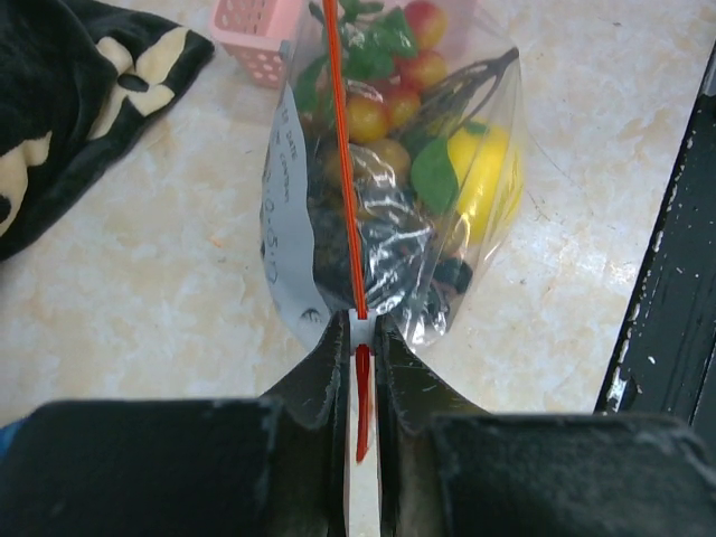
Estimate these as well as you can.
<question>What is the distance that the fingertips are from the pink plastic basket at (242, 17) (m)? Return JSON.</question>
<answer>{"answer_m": 0.359}</answer>
